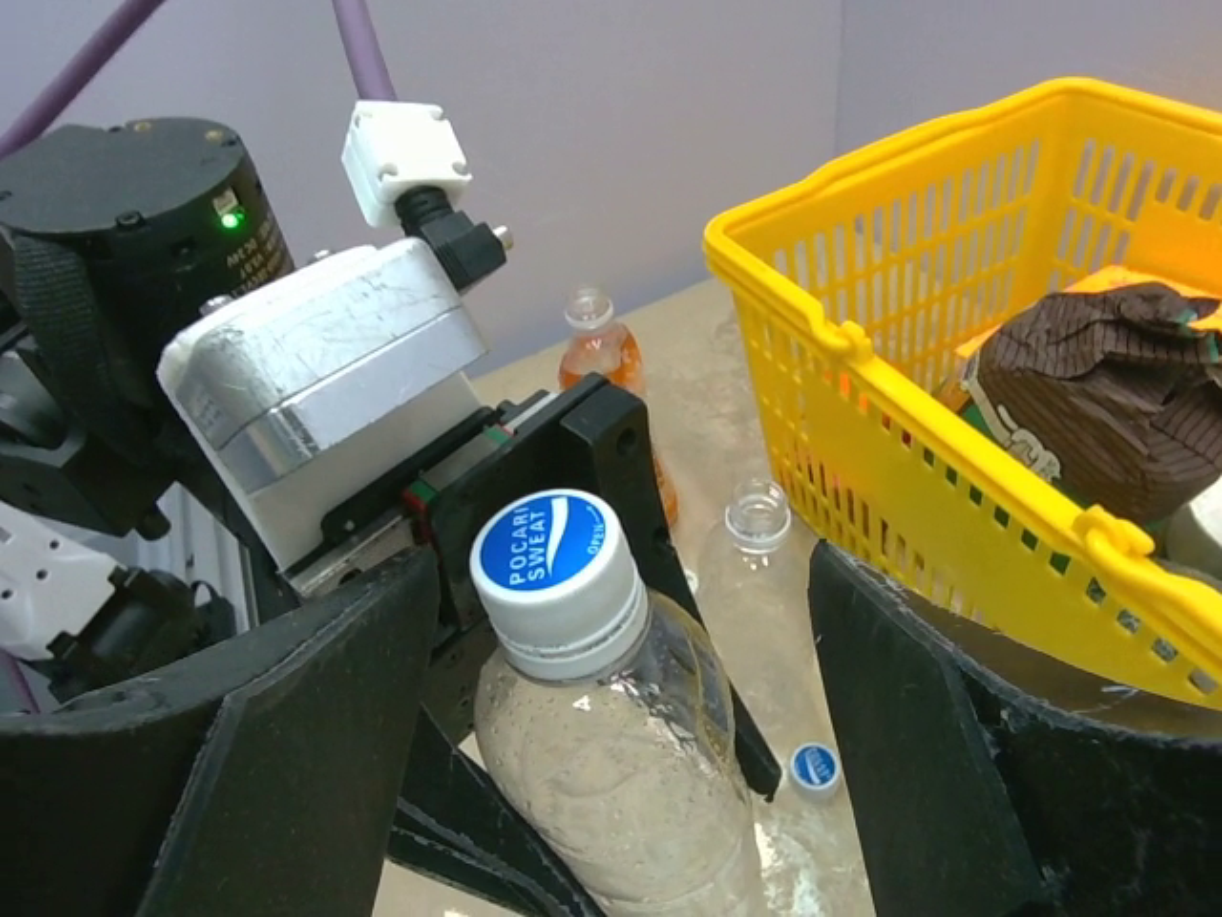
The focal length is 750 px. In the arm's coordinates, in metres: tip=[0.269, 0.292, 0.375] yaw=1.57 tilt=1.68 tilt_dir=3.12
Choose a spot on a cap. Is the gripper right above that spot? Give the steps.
Cap: pixel (554, 568)
Going straight down, the gripper lands at: (619, 560)
Offset right in the image ≈ -0.009 m
Offset up in the image ≈ -0.012 m
Image right, in the arm's axes = (cos(yaw), sin(yaw)) = (cos(1.57), sin(1.57)) = (0.001, 1.000)
Image up, in the arm's axes = (-sin(yaw), cos(yaw)) = (-1.000, 0.001)
Move = offset right * image right + offset up * image up = -0.009 * (0.001, 1.000) + (-0.012) * (-1.000, 0.001) = (0.012, -0.009) m
Target = tip + move = (0.269, 0.292) + (0.012, -0.009) = (0.281, 0.283) m
Distance to move = sqrt(0.012^2 + (-0.009)^2) = 0.015 m
Lined up (within 0.02 m)? 0.015 < 0.02, so yes
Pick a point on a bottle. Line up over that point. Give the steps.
Bottle: pixel (604, 715)
Going straight down, the gripper lands at: (619, 560)
Offset right in the image ≈ -0.006 m
Offset up in the image ≈ -0.023 m
Image right, in the arm's axes = (cos(yaw), sin(yaw)) = (cos(1.57), sin(1.57)) = (0.001, 1.000)
Image up, in the arm's axes = (-sin(yaw), cos(yaw)) = (-1.000, 0.001)
Move = offset right * image right + offset up * image up = -0.006 * (0.001, 1.000) + (-0.023) * (-1.000, 0.001) = (0.023, -0.006) m
Target = tip + move = (0.269, 0.292) + (0.023, -0.006) = (0.292, 0.286) m
Distance to move = sqrt(0.023^2 + (-0.006)^2) = 0.024 m
Lined up before moving (within 0.02 m)? 0.024 >= 0.02, so no
